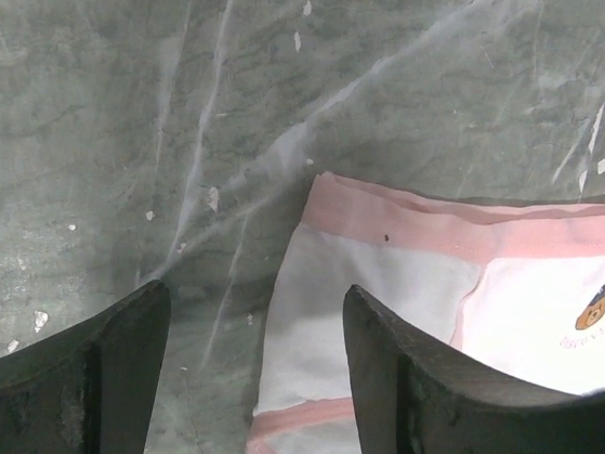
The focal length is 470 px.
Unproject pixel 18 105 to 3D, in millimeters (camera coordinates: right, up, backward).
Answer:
(-76, 33, -121)

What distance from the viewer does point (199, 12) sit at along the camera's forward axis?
12.5 centimetres

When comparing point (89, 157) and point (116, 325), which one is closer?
point (116, 325)

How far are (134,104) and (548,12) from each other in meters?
0.131

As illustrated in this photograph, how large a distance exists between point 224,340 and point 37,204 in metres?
0.075

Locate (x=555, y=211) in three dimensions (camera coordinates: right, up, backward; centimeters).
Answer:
(9.4, 0.6, -18.0)

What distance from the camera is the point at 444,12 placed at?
0.143 meters

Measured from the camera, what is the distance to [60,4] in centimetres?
11.6

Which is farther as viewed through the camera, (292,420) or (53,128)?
(292,420)

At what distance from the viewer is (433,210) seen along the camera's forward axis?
166 millimetres

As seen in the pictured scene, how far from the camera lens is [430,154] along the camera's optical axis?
15.8cm

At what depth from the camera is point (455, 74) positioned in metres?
0.151

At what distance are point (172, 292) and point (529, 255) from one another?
0.134 metres

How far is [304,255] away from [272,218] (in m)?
0.018

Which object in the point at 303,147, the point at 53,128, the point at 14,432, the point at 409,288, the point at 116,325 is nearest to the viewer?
the point at 14,432

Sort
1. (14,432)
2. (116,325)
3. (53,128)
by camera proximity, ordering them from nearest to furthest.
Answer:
(14,432) → (116,325) → (53,128)

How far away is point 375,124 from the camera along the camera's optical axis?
149 millimetres

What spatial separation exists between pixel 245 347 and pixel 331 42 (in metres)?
0.104

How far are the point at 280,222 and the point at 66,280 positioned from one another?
0.228 ft

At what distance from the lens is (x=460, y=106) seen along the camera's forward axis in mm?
155

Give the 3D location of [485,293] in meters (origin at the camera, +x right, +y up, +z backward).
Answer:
(0.070, -0.026, -0.184)

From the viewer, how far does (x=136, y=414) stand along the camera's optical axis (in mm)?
111

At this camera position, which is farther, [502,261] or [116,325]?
[502,261]
